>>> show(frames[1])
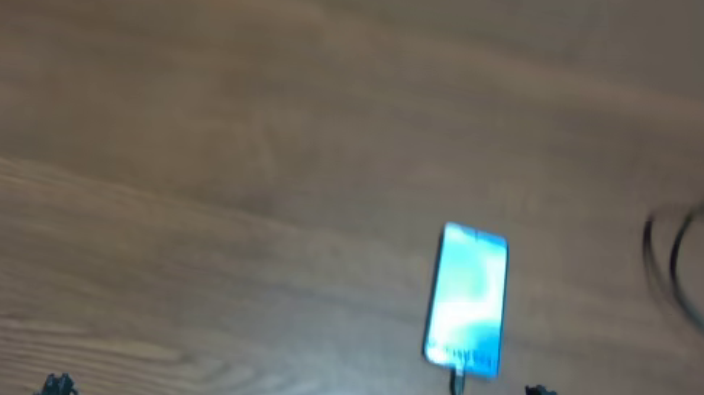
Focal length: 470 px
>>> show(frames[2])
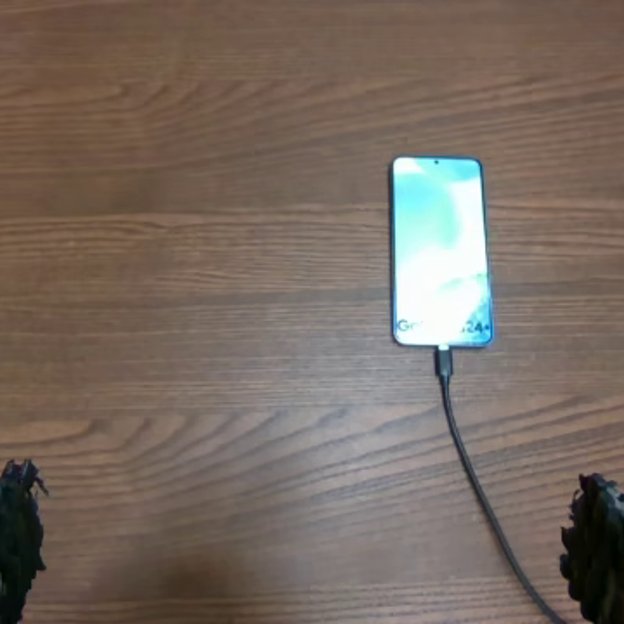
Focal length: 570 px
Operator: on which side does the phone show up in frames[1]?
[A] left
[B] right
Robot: B
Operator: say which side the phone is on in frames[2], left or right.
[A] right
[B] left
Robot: A
